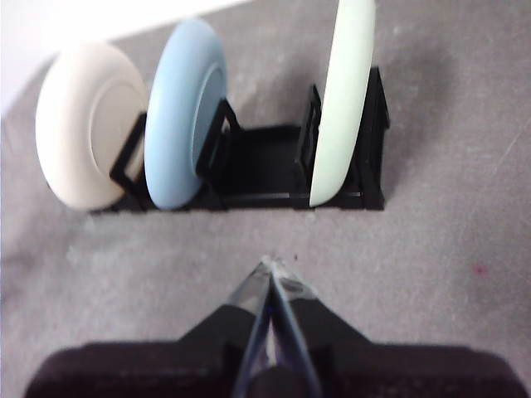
> Relative to the gripper, how far over to the left or right is the blue plate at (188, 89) (cm)? Round it.
left 7
> How far must I push the gripper forward so the fingertips line up with the blue plate (cm)? Round it. Leave out the unit.
21
